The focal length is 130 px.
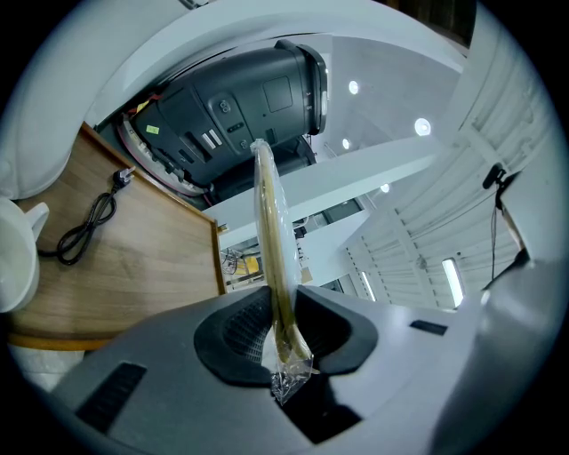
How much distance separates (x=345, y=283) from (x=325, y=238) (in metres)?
1.987

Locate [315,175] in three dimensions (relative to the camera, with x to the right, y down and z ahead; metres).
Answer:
(0.205, -0.305, 0.812)

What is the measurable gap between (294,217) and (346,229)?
4.122 meters

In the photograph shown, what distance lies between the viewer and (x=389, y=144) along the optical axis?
82.3cm

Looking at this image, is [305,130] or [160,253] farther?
[305,130]

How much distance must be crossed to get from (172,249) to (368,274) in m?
4.941

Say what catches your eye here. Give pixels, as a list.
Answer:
- pack [271,239]

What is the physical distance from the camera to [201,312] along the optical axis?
0.206 ft

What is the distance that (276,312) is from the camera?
9.8cm

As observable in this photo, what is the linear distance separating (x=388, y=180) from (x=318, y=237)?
12.187 ft

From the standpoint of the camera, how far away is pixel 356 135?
10.766 feet

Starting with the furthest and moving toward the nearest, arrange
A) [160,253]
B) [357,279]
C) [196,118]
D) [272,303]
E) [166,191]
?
[357,279] > [196,118] > [166,191] > [160,253] > [272,303]

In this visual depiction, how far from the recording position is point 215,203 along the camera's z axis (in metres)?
1.061

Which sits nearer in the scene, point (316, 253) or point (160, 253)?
point (160, 253)

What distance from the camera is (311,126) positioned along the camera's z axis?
0.740m

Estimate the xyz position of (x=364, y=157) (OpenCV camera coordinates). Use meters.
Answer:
(0.580, -0.465, 0.807)

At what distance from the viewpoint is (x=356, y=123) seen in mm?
3029

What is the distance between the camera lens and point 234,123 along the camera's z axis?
1.812ft
